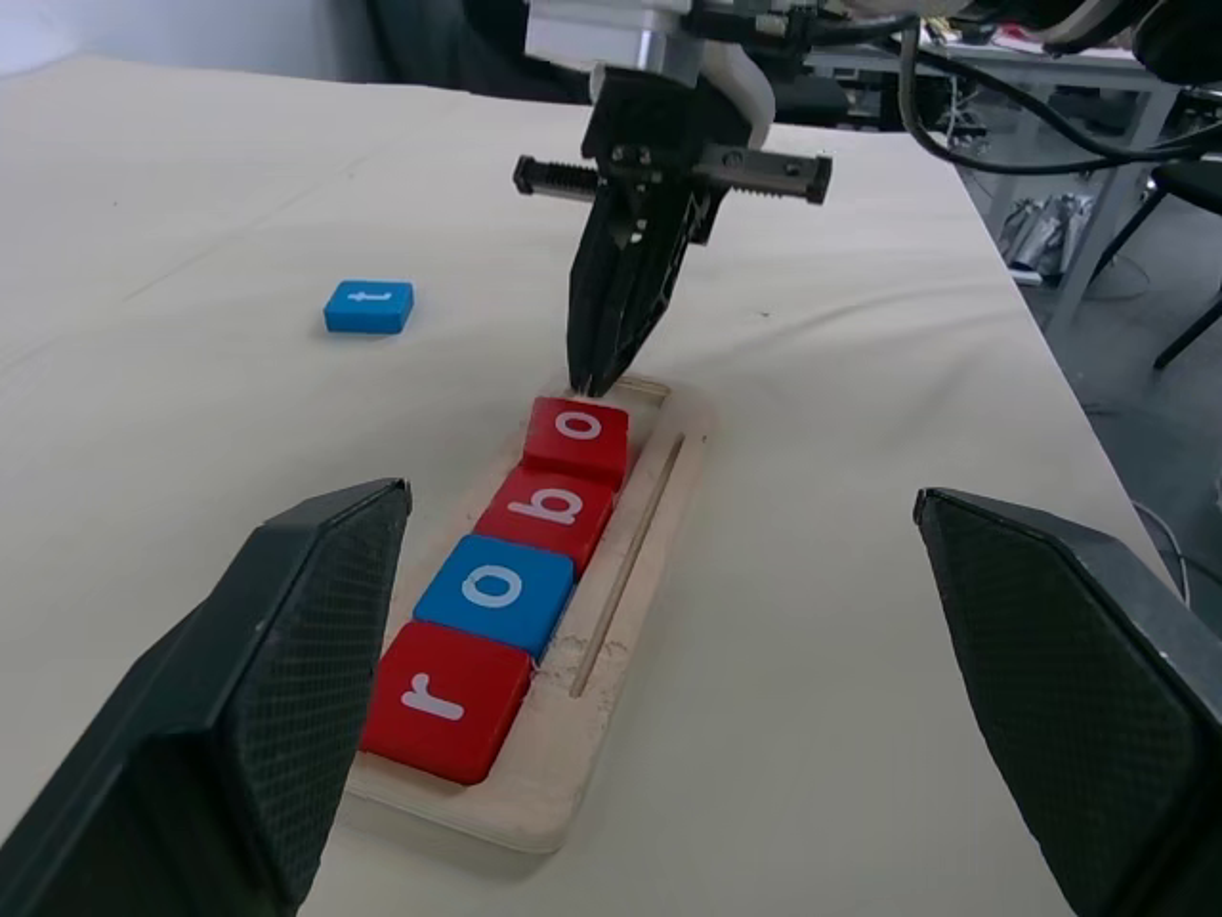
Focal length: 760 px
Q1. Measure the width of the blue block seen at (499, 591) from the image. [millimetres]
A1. Somewhere near 31mm.

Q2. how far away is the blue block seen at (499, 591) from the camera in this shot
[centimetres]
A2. Roughly 17.5cm from the viewpoint.

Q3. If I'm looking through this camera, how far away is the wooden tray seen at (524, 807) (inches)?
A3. Close to 5.4in.

